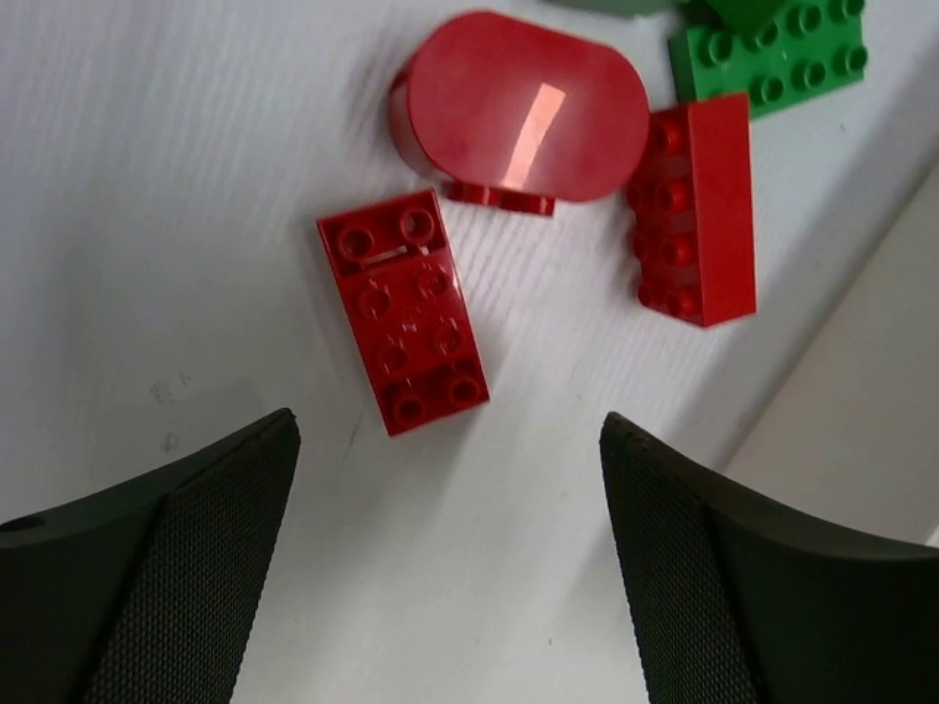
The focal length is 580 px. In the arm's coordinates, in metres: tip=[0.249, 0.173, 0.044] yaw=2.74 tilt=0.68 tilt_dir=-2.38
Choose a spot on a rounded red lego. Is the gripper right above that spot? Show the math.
Rounded red lego: at (514, 110)
Where the gripper would land: (431, 405)
Offset right in the picture ≈ 0.017 m
Offset up in the picture ≈ 0.077 m
Picture right, in the arm's axes = (cos(yaw), sin(yaw)) = (cos(2.74), sin(2.74)) = (-0.920, 0.391)
Picture up, in the arm's axes = (-sin(yaw), cos(yaw)) = (-0.391, -0.920)
Move = offset right × picture right + offset up × picture up = 0.017 × (-0.920, 0.391) + 0.077 × (-0.391, -0.920) = (-0.046, -0.064) m
Goal = tip + move = (0.249, 0.173) + (-0.046, -0.064) = (0.203, 0.109) m
Length of the move = √((-0.046)² + (-0.064)²) = 0.079 m
Lined up (within 0.02 m)? 0.079 ≥ 0.02, so no
